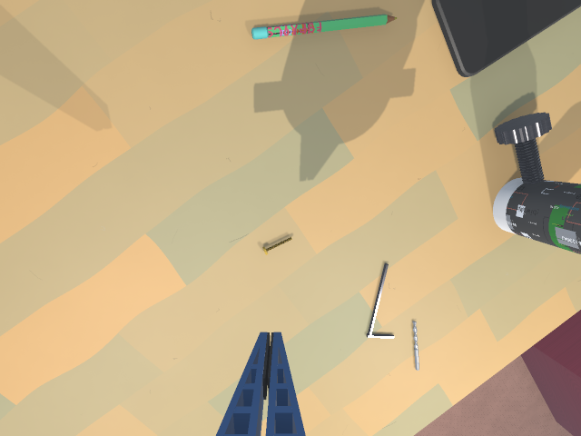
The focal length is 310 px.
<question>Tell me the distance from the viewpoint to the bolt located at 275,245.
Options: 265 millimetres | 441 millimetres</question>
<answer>265 millimetres</answer>
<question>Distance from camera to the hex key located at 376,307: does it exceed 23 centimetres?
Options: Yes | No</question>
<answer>Yes</answer>
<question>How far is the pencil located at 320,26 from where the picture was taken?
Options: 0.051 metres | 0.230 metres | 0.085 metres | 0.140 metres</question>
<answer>0.230 metres</answer>
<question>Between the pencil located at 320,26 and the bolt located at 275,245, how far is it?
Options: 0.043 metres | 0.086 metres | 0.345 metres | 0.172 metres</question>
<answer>0.172 metres</answer>
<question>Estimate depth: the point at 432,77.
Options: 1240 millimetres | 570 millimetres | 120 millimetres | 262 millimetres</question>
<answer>262 millimetres</answer>
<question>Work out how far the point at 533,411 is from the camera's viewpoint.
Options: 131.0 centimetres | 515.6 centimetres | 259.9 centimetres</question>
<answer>131.0 centimetres</answer>
